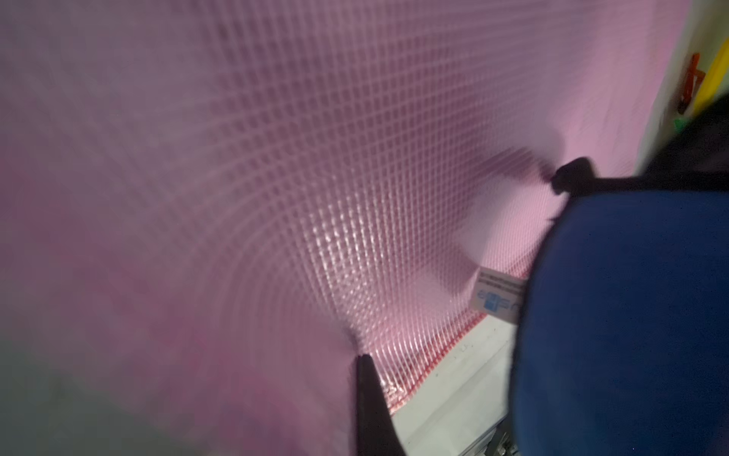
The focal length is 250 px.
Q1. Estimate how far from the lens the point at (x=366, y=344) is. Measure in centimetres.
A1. 10.1 centimetres

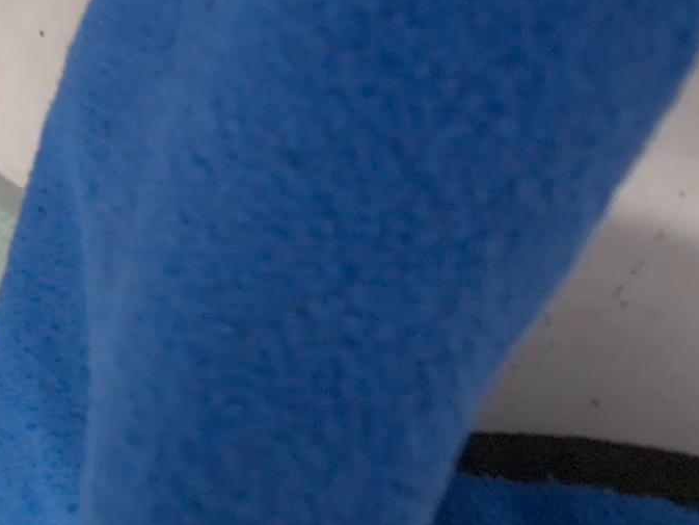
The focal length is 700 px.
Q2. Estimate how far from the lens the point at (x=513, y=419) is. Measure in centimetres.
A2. 17.7 centimetres

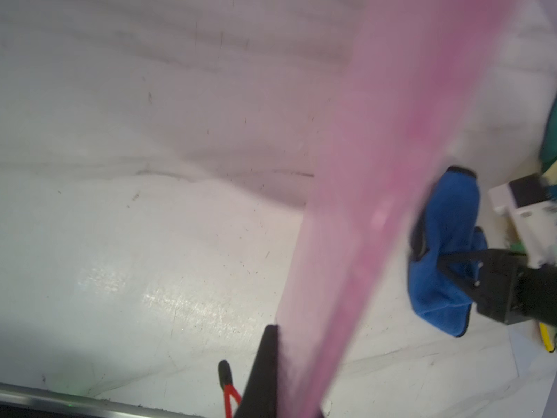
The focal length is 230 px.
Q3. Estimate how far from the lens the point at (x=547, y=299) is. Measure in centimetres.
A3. 22.4 centimetres

